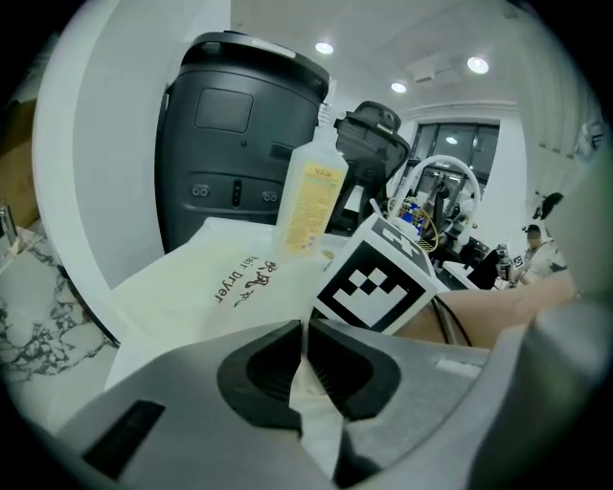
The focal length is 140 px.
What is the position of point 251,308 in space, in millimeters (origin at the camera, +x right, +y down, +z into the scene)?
(-71, 81, 174)

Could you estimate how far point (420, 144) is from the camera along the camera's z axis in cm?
423.0

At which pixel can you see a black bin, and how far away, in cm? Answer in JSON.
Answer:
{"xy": [231, 143], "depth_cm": 34.3}

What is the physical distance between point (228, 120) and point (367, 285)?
512mm

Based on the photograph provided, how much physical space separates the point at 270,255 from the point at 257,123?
395 millimetres

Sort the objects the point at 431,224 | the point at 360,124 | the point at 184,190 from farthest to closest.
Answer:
the point at 431,224, the point at 360,124, the point at 184,190

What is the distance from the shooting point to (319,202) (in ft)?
0.842

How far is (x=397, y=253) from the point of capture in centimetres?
7.3

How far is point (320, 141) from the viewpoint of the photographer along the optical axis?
0.694 ft

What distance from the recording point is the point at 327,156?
216 millimetres

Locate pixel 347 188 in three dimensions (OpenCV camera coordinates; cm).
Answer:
(25.3, -36.2, 83.5)

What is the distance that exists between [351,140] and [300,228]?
725 millimetres

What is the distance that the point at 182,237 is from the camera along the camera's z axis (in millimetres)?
412

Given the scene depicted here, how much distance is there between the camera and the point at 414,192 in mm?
4575

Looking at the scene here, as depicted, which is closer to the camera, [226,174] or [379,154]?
[226,174]

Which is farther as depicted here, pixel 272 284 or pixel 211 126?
pixel 211 126

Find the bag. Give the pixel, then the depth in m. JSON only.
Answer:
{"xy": [216, 283], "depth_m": 0.183}

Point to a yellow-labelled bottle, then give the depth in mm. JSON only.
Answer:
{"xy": [308, 196], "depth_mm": 244}

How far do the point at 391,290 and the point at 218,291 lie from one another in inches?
7.79

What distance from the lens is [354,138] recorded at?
0.663 metres
